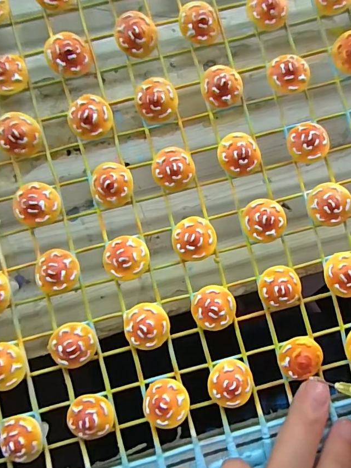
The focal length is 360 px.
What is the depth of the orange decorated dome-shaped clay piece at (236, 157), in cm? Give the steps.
Endpoints: (217, 154), (261, 154)
Real size ≈ 2.1 cm
Size in the image = 261 − 217 = 44 px
Depth = focal length × real size / size in the image = 360 × 2.1 / 44 = 17.2 cm
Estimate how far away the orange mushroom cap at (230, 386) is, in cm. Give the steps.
Endpoints: (230, 358), (230, 408)
Real size ≈ 2.2 cm
Size in the image = 408 − 358 = 50 px
Depth = focal length × real size / size in the image = 360 × 2.2 / 50 = 15.8 cm
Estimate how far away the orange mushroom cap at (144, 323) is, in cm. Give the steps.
Endpoints: (146, 302), (146, 350)
Real size ≈ 2.1 cm
Size in the image = 350 − 302 = 48 px
Depth = focal length × real size / size in the image = 360 × 2.1 / 48 = 15.8 cm
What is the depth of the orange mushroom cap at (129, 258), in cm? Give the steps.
Endpoints: (102, 258), (149, 258)
Real size ≈ 2.2 cm
Size in the image = 149 − 102 = 47 px
Depth = focal length × real size / size in the image = 360 × 2.2 / 47 = 16.9 cm
